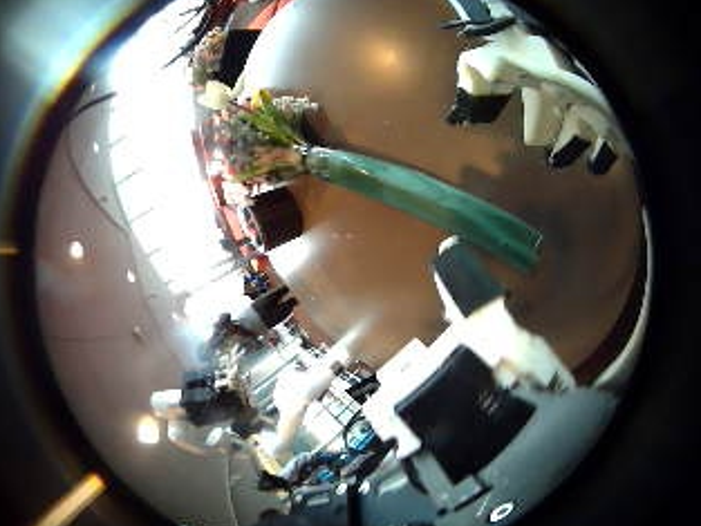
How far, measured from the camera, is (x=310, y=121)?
189mm

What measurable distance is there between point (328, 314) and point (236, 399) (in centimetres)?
32.3

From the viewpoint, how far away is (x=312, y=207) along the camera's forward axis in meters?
0.286

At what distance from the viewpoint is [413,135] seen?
12.6cm

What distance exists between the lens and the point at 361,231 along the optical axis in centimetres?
23.4

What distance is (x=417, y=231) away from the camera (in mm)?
176

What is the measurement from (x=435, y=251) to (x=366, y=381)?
0.640m

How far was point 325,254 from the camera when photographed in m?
0.329

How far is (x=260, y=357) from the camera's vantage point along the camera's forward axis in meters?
4.017

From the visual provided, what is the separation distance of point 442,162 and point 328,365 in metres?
0.617

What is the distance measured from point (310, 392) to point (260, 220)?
0.528 metres

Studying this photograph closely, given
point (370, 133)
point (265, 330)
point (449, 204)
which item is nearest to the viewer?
point (449, 204)

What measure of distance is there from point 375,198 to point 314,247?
0.220 metres

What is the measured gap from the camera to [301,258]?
42.0cm

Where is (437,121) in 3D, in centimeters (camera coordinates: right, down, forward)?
(7.5, -11.7, 10.5)

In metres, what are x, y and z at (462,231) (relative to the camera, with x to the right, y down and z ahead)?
(0.085, -0.023, 0.113)

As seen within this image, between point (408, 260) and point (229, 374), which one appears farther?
point (229, 374)

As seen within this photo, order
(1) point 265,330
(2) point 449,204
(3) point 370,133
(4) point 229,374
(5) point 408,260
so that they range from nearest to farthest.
(2) point 449,204 < (3) point 370,133 < (5) point 408,260 < (4) point 229,374 < (1) point 265,330

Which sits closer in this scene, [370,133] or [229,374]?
[370,133]

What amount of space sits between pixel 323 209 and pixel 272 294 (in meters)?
1.804

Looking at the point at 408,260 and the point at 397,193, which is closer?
the point at 397,193

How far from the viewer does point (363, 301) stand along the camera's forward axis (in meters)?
0.315

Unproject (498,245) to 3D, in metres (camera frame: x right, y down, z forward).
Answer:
(0.106, -0.012, 0.097)
